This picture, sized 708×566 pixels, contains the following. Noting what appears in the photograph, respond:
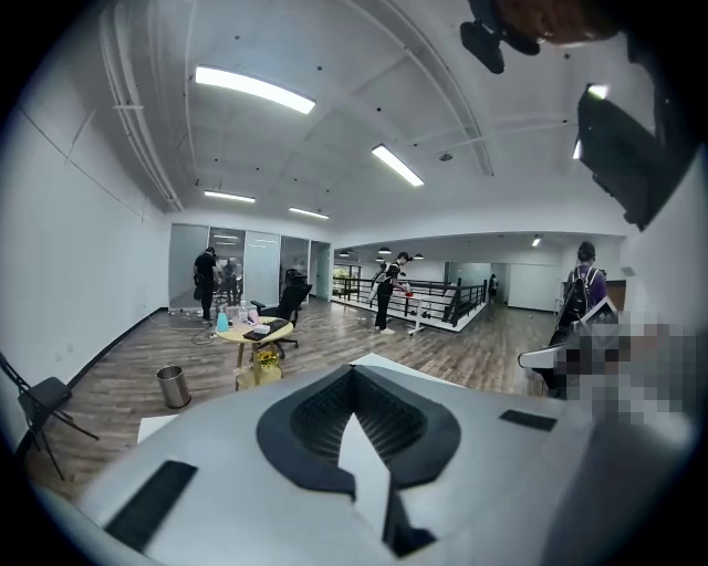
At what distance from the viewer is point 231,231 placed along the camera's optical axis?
4.168 metres

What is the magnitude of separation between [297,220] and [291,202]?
61.9 centimetres

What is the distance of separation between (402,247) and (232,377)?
19.572ft

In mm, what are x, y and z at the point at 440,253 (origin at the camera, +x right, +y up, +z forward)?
(3290, 1112, 5766)

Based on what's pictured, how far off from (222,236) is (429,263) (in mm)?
6841

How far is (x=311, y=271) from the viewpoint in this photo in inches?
240.62

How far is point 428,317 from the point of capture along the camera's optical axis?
3.704 meters

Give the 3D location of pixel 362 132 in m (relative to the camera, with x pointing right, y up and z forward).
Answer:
(0.169, 2.663, 2.334)

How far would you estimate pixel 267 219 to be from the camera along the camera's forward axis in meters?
4.697

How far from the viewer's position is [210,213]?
11.992 ft

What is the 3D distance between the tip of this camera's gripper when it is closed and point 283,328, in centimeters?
125.0

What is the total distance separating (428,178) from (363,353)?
4.045 metres

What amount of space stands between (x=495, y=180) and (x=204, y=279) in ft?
21.114

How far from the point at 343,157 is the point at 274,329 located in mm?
3704

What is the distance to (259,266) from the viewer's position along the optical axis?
479.5cm

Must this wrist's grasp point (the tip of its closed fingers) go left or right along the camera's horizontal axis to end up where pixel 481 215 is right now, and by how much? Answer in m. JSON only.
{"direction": "right", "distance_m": 2.639}

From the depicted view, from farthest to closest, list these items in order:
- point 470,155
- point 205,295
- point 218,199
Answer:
1. point 218,199
2. point 205,295
3. point 470,155

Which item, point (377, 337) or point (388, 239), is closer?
point (377, 337)

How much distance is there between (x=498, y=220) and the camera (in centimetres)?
256.3

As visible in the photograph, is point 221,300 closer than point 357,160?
No

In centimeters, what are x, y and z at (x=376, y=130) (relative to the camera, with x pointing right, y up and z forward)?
(41.5, 264.2, 227.7)

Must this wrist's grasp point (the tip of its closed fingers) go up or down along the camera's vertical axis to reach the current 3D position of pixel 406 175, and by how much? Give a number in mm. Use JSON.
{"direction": "up", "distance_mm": 1820}

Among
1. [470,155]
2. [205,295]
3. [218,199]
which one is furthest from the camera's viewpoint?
[218,199]

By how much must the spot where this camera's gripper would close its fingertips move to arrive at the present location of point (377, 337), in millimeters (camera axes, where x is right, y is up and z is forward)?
(454, -949, 2860)

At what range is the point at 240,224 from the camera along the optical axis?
424.6 cm

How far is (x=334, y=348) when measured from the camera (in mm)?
2437

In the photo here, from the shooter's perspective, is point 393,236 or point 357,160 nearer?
point 357,160
